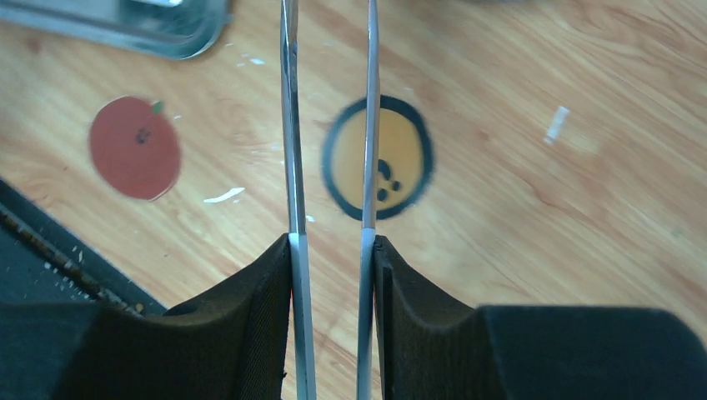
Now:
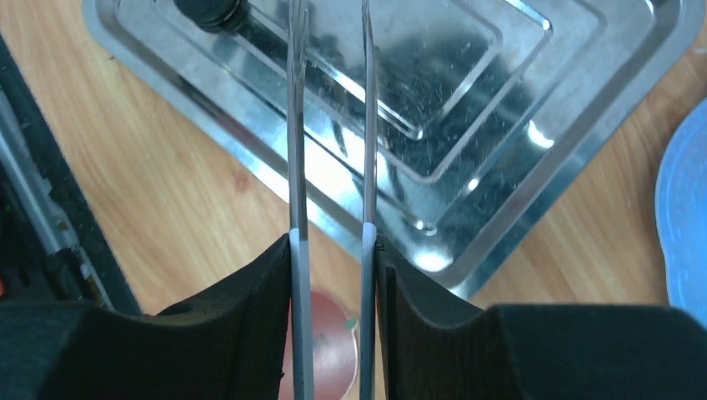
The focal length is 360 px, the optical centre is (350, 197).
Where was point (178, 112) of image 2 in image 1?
out of view
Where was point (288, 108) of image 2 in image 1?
out of view
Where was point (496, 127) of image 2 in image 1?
out of view
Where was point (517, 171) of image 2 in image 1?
out of view
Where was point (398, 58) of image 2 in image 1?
out of view
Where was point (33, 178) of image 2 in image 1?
out of view
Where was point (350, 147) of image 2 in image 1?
out of view
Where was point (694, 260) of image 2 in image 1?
out of view
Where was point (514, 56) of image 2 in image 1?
out of view
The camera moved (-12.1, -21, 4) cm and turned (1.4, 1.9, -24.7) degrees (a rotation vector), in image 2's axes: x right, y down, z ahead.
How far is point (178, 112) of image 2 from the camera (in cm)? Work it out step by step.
Same point in image 1: out of view, so can't triangulate
Depth ≈ 26.1 cm
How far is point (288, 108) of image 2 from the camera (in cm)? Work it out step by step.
Same point in image 1: out of view, so can't triangulate
Depth ≈ 24.2 cm
